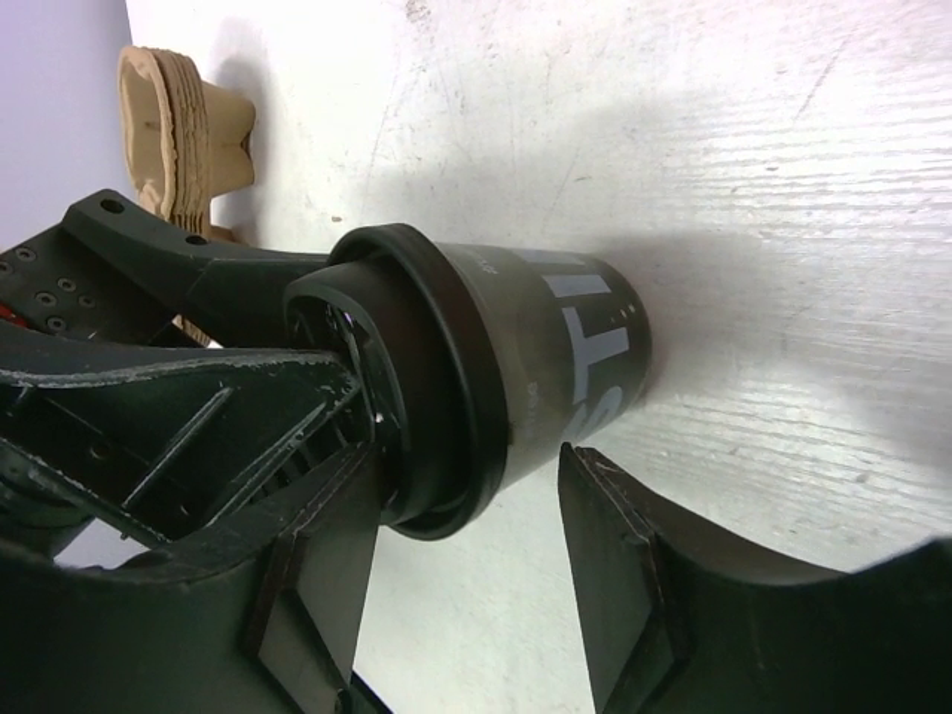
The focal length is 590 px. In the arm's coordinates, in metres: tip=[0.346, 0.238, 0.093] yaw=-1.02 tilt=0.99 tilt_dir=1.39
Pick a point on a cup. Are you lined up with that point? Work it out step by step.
Cup: pixel (551, 359)
Spot straight below the gripper: (461, 428)
Gap right in the picture: about 0.007 m
Gap up in the picture: about 0.015 m
Picture right, in the arm's axes = (cos(yaw), sin(yaw)) = (cos(-1.02), sin(-1.02)) = (0.523, -0.852)
Picture up, in the arm's axes = (-sin(yaw), cos(yaw)) = (0.852, 0.523)
Move = gap right * picture right + gap up * picture up = 0.007 * (0.523, -0.852) + 0.015 * (0.852, 0.523) = (0.016, 0.002) m
Target = tip + move = (0.346, 0.238) + (0.016, 0.002) = (0.362, 0.240) m
Distance to move = sqrt(0.016^2 + 0.002^2) = 0.016 m
Lined up (within 0.02 m)? 0.016 < 0.02, so yes
